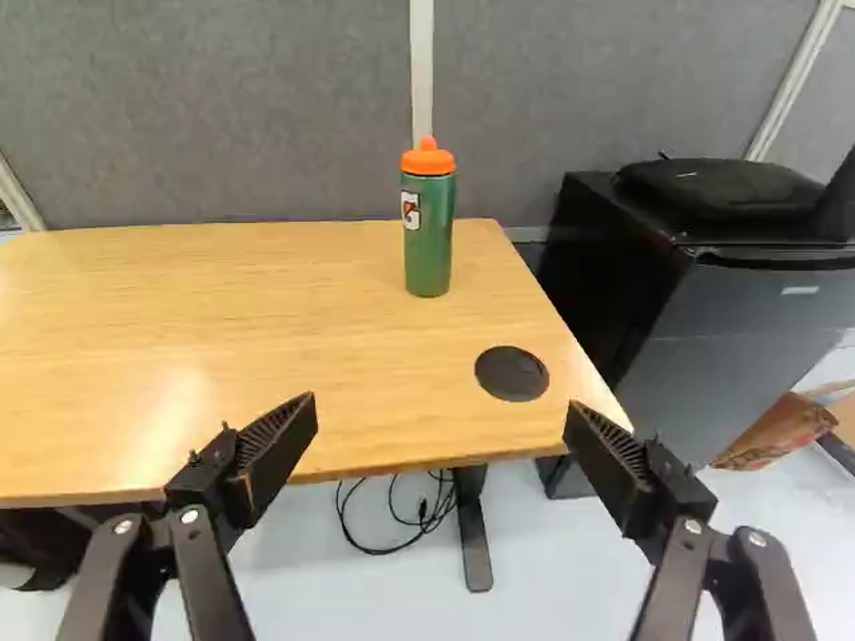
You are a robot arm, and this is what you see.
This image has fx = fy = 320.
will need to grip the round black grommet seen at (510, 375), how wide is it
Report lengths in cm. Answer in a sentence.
Width-wise, the round black grommet seen at (510, 375) comes in at 9.6 cm.
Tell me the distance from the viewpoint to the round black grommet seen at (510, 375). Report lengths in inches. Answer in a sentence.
The range from the camera to the round black grommet seen at (510, 375) is 16.2 in.
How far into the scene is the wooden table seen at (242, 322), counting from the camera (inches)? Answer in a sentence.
The distance between the lens and the wooden table seen at (242, 322) is 18.5 in.
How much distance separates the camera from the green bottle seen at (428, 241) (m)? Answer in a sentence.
From where the picture was taken, the green bottle seen at (428, 241) is about 0.465 m away.
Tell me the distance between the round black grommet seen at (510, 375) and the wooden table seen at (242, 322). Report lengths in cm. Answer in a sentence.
The estimated distance from the wooden table seen at (242, 322) to the round black grommet seen at (510, 375) is 39.5 cm.
